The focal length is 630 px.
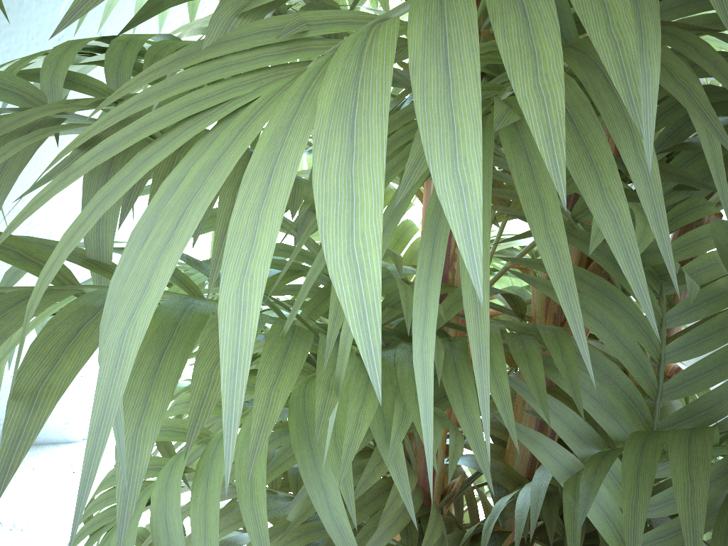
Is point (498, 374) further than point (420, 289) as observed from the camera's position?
Yes

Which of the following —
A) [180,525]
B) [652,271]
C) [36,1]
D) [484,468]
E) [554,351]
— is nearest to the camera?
[180,525]

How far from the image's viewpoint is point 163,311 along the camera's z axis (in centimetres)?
21

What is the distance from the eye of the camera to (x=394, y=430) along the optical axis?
0.81 ft

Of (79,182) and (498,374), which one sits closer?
(498,374)

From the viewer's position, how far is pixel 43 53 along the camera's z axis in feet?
0.87

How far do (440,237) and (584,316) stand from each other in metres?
0.14

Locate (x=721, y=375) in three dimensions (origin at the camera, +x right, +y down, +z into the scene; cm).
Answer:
(18, 5, 32)

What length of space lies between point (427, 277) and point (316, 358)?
19cm

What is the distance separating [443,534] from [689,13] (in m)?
0.34

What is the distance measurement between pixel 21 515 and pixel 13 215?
84 cm

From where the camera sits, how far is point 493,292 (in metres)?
0.35

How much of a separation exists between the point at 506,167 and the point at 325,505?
0.20 m

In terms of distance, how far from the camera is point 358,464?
15.5 inches

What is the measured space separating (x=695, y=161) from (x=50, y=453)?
7.01ft

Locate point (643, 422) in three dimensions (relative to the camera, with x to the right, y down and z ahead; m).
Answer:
(0.14, 0.07, 0.31)

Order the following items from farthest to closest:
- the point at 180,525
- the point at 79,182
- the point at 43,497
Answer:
the point at 43,497, the point at 79,182, the point at 180,525

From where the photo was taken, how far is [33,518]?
5.46ft

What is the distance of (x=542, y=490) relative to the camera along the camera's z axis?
0.29 metres

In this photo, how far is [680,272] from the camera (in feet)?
1.02

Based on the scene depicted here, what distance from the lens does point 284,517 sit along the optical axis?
1.52 feet

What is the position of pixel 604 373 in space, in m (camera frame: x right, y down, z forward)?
(0.12, 0.05, 0.31)

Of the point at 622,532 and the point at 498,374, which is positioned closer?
the point at 498,374
